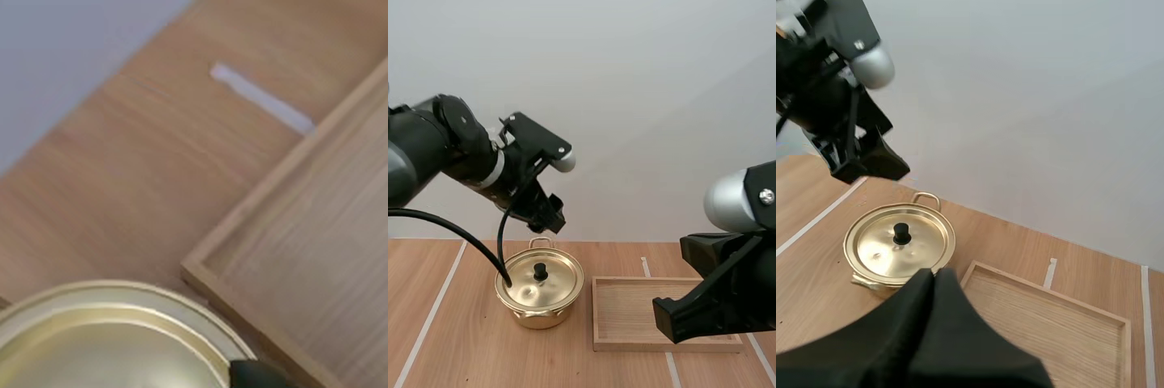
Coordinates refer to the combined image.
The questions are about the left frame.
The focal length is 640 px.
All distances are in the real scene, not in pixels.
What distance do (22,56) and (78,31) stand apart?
0.151 ft

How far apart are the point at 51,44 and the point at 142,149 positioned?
0.11 metres

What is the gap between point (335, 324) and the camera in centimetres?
37.3

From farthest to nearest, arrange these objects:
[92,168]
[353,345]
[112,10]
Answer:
[92,168]
[112,10]
[353,345]

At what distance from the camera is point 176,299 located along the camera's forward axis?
0.32 meters

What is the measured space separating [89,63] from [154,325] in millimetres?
195

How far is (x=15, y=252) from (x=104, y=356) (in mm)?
148

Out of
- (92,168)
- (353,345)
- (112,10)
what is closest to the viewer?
(353,345)

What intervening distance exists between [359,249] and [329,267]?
22 millimetres

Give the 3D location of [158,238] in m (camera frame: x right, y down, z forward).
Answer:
(-0.024, 0.029, 0.421)

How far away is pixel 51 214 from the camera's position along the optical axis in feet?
1.44

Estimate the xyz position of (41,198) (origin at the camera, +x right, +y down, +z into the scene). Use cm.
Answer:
(-11.0, 0.4, 44.7)

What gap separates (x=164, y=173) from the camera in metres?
0.45

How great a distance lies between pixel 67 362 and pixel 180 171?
0.581 ft

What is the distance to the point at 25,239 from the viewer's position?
1.418 ft

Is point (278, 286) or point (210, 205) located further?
point (210, 205)

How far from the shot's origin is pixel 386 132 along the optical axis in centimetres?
43.1

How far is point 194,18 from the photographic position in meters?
0.51

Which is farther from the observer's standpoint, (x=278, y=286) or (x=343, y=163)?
(x=343, y=163)

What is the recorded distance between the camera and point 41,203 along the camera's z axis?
17.52 inches

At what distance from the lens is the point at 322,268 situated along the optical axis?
39.0cm

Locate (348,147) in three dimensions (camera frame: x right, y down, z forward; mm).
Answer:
(98, -30, 428)

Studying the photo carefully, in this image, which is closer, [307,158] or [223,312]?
[223,312]
